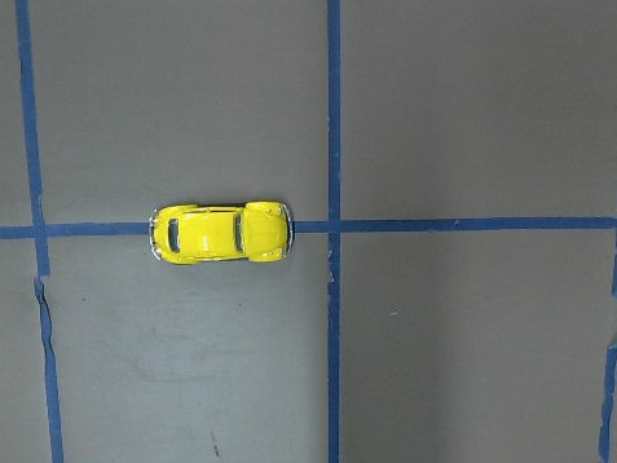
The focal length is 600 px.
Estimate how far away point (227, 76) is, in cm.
47.5
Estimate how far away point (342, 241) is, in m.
0.499
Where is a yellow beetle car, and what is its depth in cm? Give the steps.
Location: (254, 232)
Endpoints: (150, 235), (293, 230)
Size in the image = √((293 - 150)² + (235 - 230)²) = 143 px
True size ≈ 11.3 cm
Depth = focal length · true size / size in the image = 600 · 11.3 / 143 = 47.4 cm
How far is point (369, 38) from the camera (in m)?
0.472
